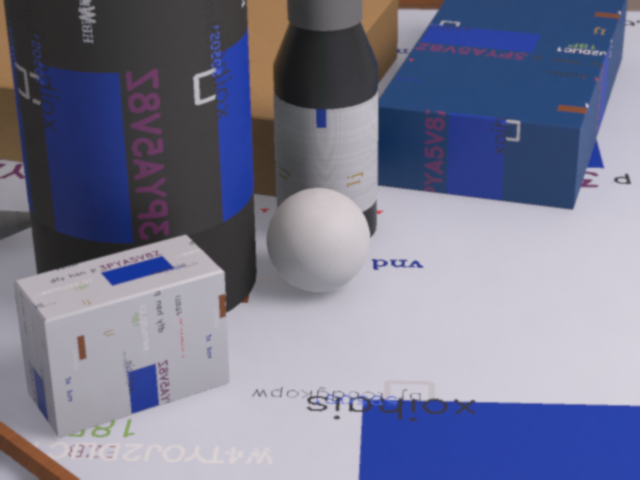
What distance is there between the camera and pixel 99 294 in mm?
483

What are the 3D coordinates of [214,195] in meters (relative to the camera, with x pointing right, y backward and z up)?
(-0.039, -0.535, 0.016)

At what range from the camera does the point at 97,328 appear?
0.481 metres

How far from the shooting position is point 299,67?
57.1cm

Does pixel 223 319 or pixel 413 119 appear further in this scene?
pixel 413 119

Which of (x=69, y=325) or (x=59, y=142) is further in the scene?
(x=59, y=142)

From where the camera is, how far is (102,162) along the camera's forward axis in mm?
515

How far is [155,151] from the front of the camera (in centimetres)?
51.4

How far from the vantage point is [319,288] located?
0.563m

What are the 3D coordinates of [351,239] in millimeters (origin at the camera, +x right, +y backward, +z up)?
(12, -555, 0)

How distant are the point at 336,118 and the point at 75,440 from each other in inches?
6.69

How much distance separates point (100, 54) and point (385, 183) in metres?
0.195

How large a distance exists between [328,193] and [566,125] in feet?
0.392

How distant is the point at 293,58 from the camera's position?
573 millimetres

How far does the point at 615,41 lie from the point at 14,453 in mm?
395

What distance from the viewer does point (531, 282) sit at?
580 mm

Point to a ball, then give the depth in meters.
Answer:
(318, 240), 0.550 meters

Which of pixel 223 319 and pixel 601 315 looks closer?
pixel 223 319
